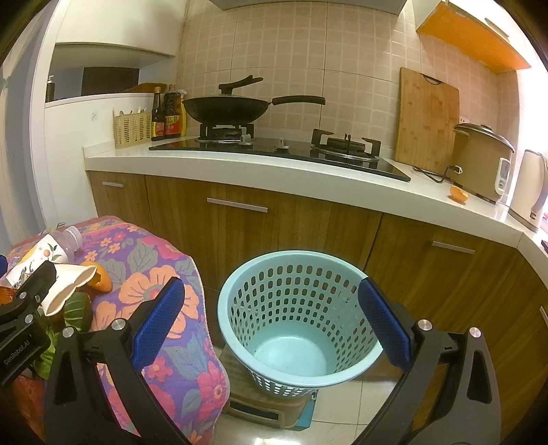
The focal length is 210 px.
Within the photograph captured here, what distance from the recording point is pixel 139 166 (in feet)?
1.570

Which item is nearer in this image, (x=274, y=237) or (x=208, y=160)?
(x=208, y=160)

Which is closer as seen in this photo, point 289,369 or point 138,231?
point 138,231

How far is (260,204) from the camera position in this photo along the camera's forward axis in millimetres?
440

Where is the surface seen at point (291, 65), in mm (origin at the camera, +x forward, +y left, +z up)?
(758, -85, 708)

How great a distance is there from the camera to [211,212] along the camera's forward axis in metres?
0.486

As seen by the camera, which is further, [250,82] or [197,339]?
[250,82]

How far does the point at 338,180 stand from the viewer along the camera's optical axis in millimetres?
357

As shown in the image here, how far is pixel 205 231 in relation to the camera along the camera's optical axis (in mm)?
519

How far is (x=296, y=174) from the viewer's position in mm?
375

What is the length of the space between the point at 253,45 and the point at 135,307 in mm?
1104

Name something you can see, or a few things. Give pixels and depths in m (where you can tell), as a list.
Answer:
- small box [267,404]
- black wok [233,110]: 0.587 m
- rice cooker [483,164]
- cutting board [428,120]: 0.637 m
- light blue perforated basket [298,318]: 0.481 m

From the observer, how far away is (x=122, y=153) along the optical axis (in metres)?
0.550

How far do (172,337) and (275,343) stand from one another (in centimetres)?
37.6

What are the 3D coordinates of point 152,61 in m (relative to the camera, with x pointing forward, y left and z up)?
(0.825, 0.721, 0.964)

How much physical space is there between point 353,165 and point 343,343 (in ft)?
1.279

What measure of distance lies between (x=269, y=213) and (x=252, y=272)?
132 mm

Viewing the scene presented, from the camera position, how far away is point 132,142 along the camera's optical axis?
0.710 m
